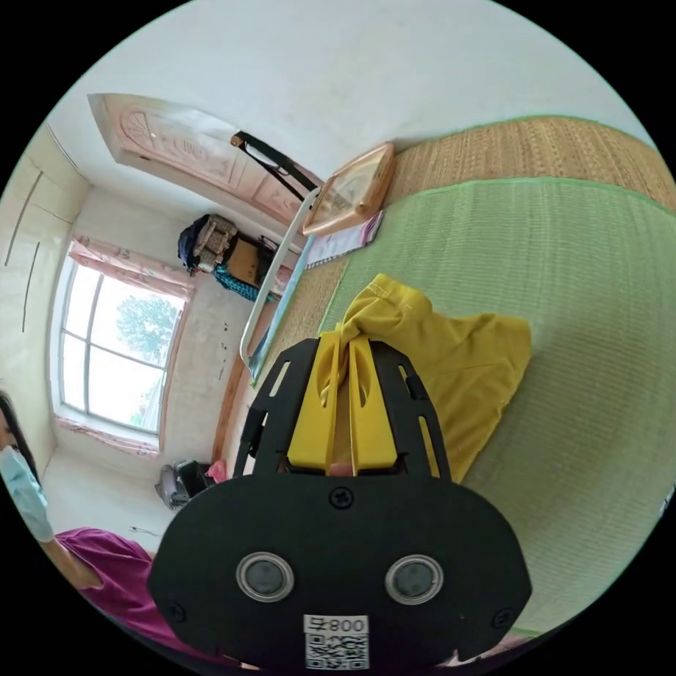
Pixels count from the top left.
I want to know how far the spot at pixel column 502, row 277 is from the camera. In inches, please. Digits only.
9.9
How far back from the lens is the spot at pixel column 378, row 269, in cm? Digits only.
47.0
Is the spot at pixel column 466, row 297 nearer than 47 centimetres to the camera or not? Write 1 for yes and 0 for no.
1
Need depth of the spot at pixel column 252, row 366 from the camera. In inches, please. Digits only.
33.2
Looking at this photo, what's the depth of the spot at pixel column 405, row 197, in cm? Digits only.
45.7
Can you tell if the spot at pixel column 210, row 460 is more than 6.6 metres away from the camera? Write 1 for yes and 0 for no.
0
